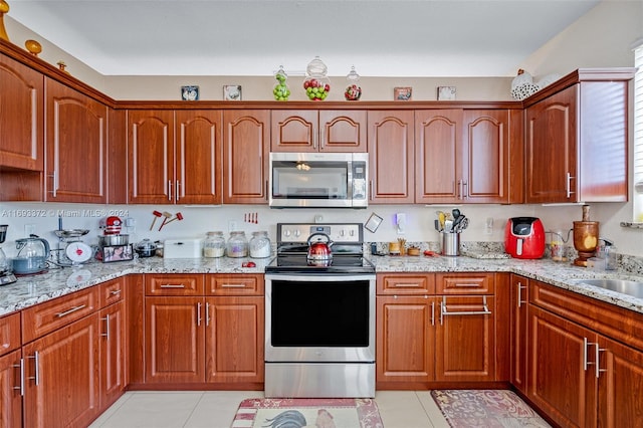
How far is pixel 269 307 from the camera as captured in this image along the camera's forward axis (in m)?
2.21

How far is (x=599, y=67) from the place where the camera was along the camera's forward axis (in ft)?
7.13

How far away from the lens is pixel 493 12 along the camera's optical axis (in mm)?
2260

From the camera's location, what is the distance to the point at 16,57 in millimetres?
1693

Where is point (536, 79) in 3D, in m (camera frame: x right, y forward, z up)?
(1.90, 2.82, 1.19)

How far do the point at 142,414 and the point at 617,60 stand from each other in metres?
3.84

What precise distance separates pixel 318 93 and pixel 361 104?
355mm

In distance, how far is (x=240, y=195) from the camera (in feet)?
8.57

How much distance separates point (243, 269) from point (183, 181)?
95 centimetres

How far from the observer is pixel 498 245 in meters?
2.92

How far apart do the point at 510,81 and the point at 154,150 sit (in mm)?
3231

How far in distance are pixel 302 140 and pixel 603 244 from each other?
2193 mm

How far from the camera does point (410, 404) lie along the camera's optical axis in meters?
2.15

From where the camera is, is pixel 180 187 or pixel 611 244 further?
pixel 180 187

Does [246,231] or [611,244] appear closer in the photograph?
[611,244]

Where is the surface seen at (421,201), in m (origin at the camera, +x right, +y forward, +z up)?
(0.83, 2.63, 0.10)

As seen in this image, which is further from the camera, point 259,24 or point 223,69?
point 223,69

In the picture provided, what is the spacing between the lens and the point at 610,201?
6.61 ft

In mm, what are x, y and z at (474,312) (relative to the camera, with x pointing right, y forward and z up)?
(1085, 2256, -701)

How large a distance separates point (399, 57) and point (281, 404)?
117 inches

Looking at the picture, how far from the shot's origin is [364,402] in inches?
85.1
